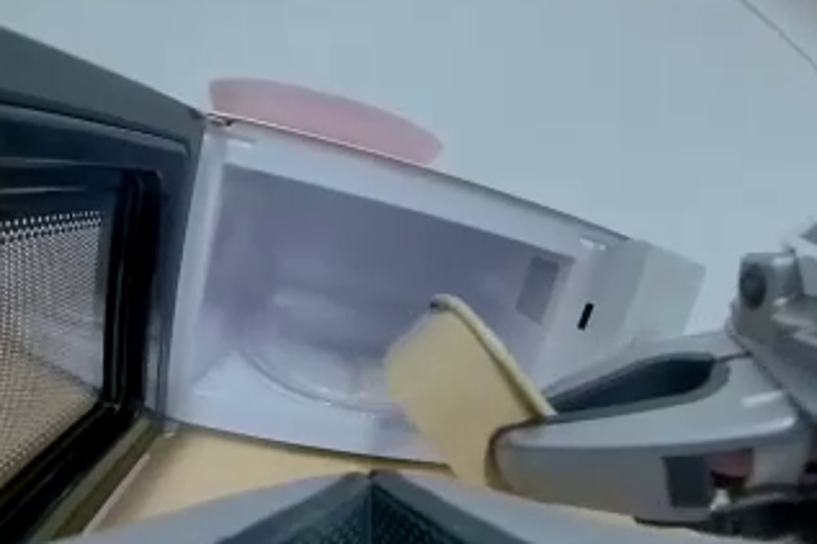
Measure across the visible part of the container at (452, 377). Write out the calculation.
Real size ≈ 4.8 cm
Edge pixels: (417, 432), (507, 354)
Size in the image = √((507 - 417)² + (432 - 354)²) = 119 px
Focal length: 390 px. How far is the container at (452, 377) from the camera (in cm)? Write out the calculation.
Depth = focal length × real size / size in the image = 390 × 4.8 / 119 = 15.7 cm
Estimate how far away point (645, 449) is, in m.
0.093
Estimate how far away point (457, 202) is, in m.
0.270
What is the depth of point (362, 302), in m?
0.574
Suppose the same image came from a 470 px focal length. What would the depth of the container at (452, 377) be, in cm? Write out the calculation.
Depth = focal length × real size / size in the image = 470 × 4.8 / 119 = 19.0 cm
